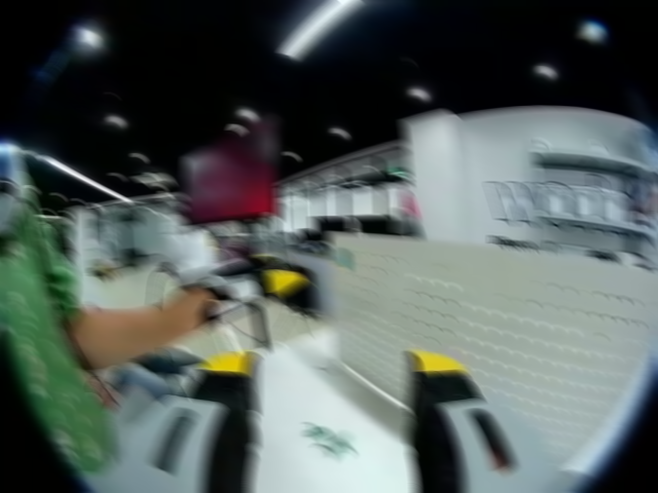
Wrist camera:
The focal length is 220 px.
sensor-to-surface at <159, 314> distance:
9.0 inches.
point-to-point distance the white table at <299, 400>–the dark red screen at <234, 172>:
29.1 inches.
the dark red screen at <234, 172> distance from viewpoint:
26.9 inches.
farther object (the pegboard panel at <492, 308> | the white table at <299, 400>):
The white table.
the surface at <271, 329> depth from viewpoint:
91.0 inches.
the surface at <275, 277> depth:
11.5 inches.
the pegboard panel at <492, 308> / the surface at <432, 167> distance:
102.7 inches.
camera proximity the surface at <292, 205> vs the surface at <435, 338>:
The surface at <435, 338>.
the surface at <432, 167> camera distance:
91.9 inches.
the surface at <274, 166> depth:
24.1 inches.
